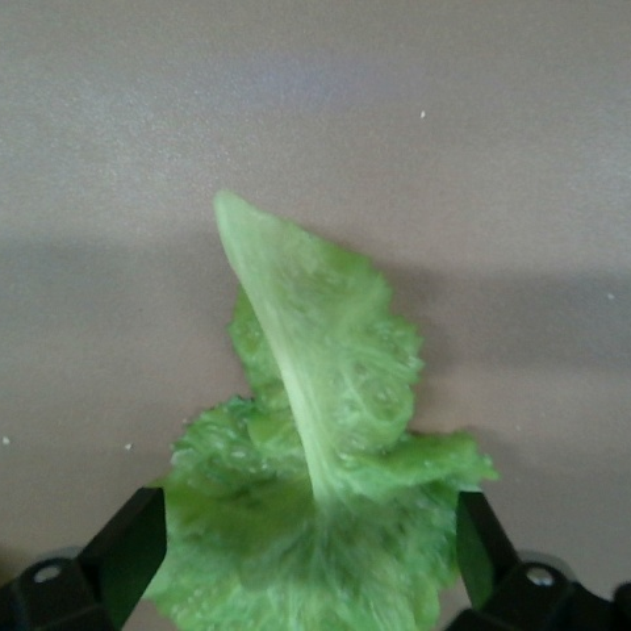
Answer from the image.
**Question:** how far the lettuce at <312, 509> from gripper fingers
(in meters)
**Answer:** 0.013m.

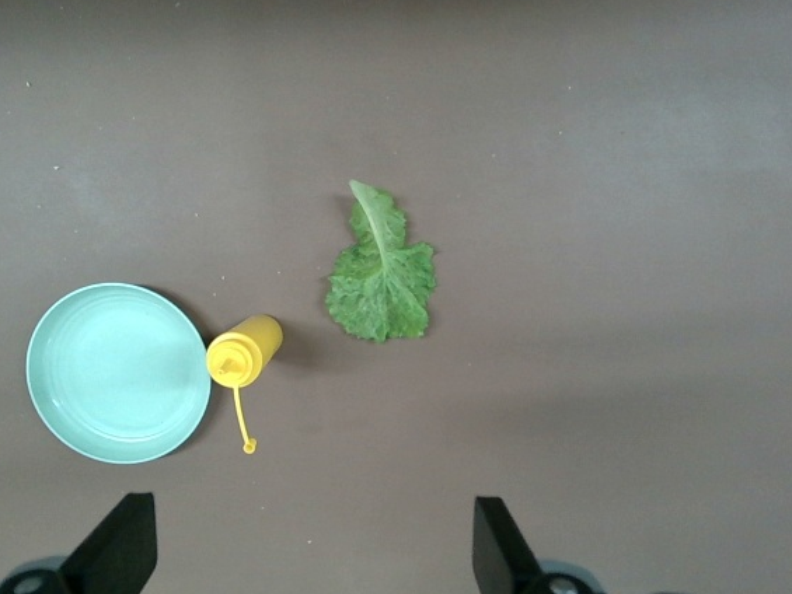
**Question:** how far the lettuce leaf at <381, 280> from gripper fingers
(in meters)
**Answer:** 0.416m.

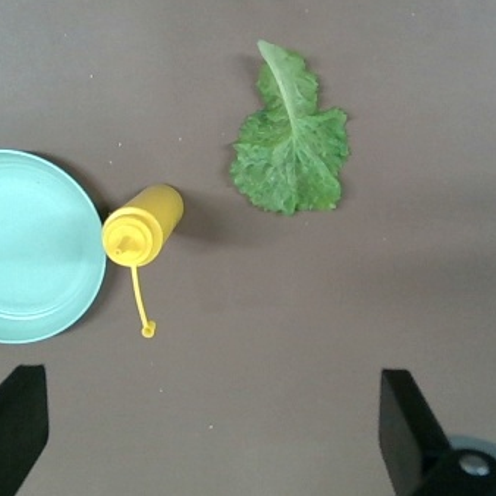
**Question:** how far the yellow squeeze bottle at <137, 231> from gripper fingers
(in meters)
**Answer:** 0.273m.

